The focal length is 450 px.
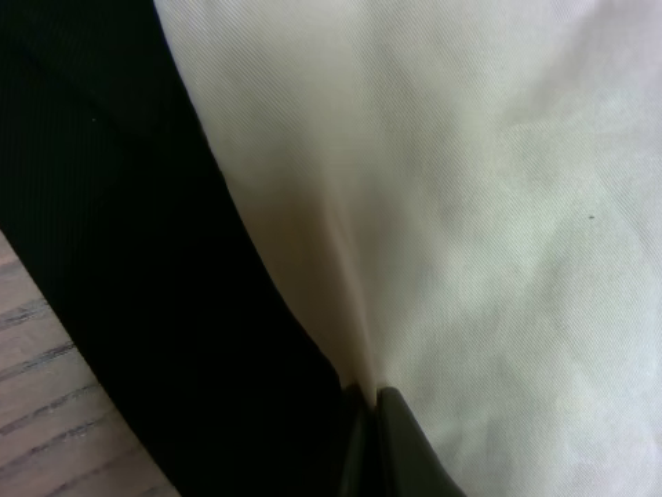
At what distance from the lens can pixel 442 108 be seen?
11.6cm

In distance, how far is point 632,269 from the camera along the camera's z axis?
0.412ft

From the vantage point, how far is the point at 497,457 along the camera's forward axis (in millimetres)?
122

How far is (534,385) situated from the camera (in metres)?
0.12

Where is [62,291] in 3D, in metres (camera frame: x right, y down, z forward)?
(-0.062, 0.010, 0.109)

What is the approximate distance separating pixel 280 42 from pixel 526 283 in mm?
90

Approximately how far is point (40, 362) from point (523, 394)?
0.12 metres

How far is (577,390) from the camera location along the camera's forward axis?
12.4 cm

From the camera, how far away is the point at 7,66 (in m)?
0.10

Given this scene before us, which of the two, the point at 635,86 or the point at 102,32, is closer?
the point at 102,32

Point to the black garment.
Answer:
[99, 207]

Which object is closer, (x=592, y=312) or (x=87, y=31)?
(x=87, y=31)

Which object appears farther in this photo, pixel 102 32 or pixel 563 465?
pixel 563 465

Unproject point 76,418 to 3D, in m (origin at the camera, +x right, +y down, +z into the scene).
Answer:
(-0.061, 0.041, 0.113)

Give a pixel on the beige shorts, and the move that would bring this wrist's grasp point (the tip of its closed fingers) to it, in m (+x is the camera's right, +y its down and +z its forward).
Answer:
[553,207], offset (0.055, -0.046, 0.027)

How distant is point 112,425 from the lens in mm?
115

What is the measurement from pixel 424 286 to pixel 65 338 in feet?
0.29

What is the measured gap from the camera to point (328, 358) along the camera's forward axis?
4.55 inches

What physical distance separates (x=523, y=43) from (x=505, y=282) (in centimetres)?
6.6
